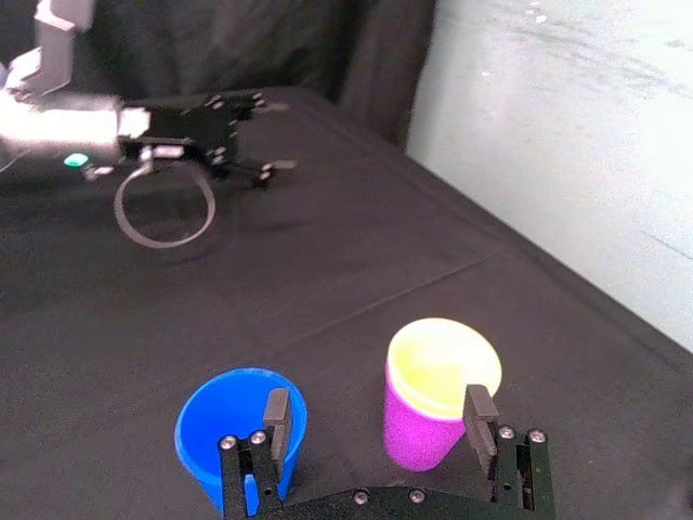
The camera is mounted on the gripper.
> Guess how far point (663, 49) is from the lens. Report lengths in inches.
22.4 inches
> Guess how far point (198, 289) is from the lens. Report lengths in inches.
15.8 inches
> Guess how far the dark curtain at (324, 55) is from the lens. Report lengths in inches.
32.7 inches
